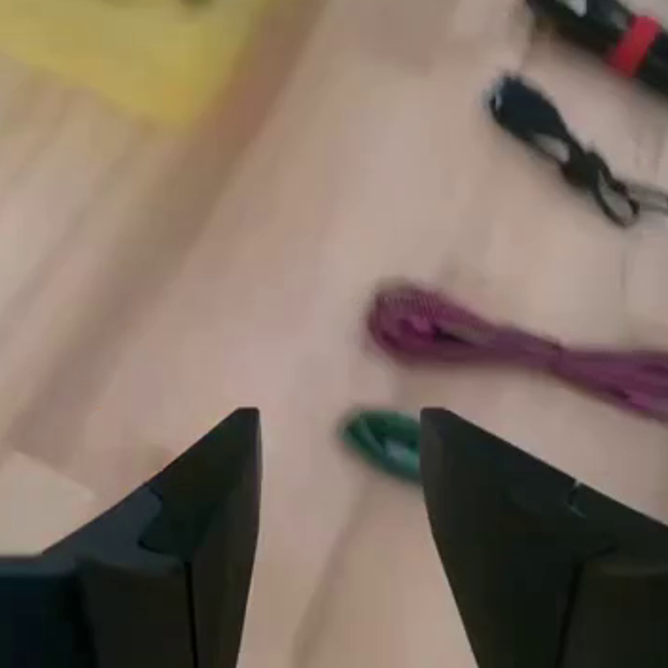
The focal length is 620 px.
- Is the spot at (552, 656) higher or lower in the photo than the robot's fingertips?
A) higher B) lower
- B
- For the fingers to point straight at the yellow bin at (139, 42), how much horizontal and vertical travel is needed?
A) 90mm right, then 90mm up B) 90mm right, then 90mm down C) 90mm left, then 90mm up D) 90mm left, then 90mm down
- C
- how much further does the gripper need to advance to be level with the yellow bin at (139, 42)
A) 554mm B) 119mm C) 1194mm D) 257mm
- D
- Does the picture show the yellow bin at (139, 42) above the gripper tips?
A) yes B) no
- A
